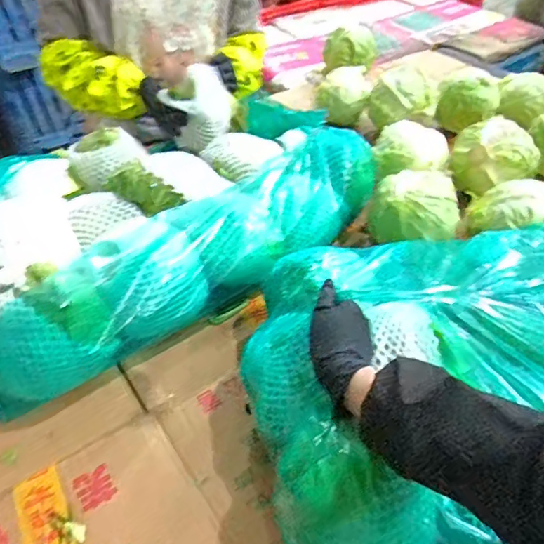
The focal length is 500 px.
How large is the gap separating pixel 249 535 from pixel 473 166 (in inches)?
29.65

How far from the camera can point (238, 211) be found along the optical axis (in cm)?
75.2

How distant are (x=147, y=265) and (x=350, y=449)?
0.362 metres

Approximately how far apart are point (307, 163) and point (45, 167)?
43.2 cm

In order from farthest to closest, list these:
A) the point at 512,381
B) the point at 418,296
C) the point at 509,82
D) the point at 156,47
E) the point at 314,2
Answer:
the point at 314,2 → the point at 509,82 → the point at 156,47 → the point at 418,296 → the point at 512,381

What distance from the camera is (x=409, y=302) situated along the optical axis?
1.926 feet

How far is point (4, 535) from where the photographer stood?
21.56 inches

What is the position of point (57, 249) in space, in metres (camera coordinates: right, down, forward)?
(-0.284, -0.029, 0.686)

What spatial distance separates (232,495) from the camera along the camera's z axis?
584 mm

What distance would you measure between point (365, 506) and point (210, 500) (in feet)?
0.713

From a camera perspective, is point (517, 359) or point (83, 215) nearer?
point (517, 359)

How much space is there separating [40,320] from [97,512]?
225mm

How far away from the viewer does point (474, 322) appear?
560mm

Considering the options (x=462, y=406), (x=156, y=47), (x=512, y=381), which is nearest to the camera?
(x=462, y=406)

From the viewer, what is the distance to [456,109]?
1.123m

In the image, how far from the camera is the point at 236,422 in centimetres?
64.4

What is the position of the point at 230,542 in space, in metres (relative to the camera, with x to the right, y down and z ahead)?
(-0.046, 0.299, 0.550)

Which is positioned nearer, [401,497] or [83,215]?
[401,497]

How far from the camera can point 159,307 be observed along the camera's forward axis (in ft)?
2.197

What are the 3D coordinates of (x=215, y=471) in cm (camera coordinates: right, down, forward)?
(-6.8, 24.1, 60.4)

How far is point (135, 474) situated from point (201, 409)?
109mm

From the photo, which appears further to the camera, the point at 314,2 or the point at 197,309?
the point at 314,2

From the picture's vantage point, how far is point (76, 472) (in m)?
0.594
